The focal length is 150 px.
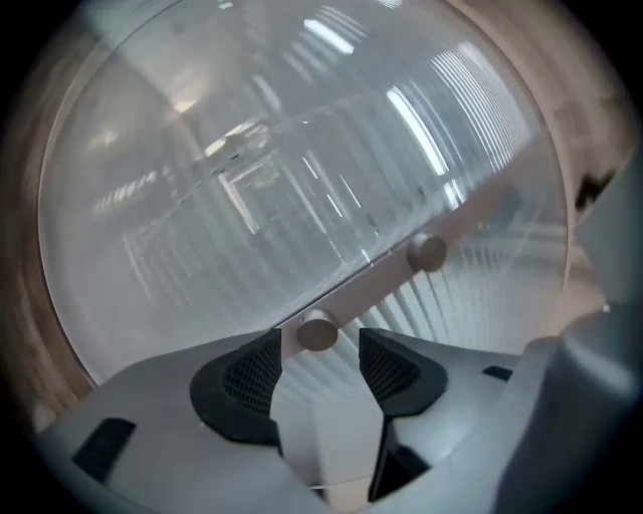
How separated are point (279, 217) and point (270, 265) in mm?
41

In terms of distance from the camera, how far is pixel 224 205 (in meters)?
0.112

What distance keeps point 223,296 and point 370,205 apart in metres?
0.154

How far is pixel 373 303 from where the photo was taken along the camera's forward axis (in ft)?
0.385

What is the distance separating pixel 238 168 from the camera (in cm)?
10.9

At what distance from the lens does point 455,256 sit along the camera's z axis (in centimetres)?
16.8

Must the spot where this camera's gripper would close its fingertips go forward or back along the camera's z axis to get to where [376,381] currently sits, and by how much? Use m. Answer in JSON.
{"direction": "back", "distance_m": 0.039}

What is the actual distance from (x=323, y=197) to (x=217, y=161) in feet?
0.331

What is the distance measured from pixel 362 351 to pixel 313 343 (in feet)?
0.108

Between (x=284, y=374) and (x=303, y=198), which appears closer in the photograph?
(x=303, y=198)

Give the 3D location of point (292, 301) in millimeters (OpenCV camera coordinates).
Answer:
(-26, 40, 130)

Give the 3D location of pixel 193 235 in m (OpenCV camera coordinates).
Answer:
(-0.115, -0.019, 0.112)

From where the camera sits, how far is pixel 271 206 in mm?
117

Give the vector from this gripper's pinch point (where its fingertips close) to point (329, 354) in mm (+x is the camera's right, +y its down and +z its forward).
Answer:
(1, 66, 56)

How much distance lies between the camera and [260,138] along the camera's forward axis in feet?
0.349

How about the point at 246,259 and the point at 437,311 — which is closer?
the point at 246,259

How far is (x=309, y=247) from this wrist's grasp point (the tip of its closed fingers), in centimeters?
6.6

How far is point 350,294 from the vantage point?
0.115m

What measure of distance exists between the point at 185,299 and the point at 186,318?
2.3 centimetres

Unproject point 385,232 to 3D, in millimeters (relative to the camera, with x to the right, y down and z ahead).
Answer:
(57, -22, 129)

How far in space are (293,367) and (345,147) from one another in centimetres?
24.3

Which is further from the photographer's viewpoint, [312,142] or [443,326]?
[443,326]

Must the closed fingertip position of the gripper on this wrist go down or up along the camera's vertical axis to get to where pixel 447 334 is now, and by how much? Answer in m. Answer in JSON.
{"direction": "down", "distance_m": 0.074}

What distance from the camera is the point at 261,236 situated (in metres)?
0.119

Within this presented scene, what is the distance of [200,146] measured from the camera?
0.099 m
